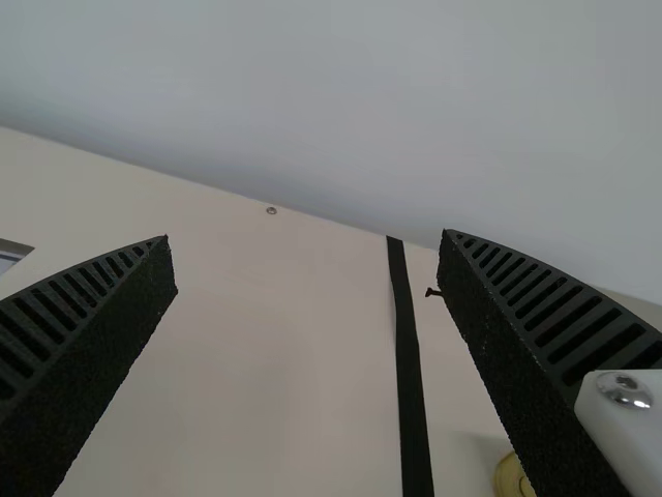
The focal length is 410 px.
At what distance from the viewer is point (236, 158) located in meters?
0.576

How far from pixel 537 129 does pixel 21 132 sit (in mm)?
708

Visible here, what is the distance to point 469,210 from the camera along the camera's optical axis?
583 millimetres

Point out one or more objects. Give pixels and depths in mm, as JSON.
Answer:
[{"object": "can", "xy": [510, 478], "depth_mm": 309}]

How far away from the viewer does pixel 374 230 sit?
614mm

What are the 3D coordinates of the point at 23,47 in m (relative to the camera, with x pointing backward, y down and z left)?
(-0.519, -0.259, 0.398)

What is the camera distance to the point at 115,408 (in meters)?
0.282

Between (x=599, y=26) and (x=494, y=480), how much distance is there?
0.469 metres

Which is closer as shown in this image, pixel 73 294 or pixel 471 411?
pixel 73 294

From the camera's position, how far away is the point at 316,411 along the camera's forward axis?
1.060 ft

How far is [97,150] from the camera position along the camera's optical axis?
58.2 cm

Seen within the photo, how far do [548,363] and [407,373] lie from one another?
0.325 metres

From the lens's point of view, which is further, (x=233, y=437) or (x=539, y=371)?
(x=233, y=437)

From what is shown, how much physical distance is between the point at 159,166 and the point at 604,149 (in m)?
0.602

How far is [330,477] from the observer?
0.284m

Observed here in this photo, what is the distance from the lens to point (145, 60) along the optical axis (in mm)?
516

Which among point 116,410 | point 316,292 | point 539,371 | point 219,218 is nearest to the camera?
point 539,371

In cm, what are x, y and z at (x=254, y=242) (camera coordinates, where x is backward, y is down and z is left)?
(-47.7, -0.6, 9.0)
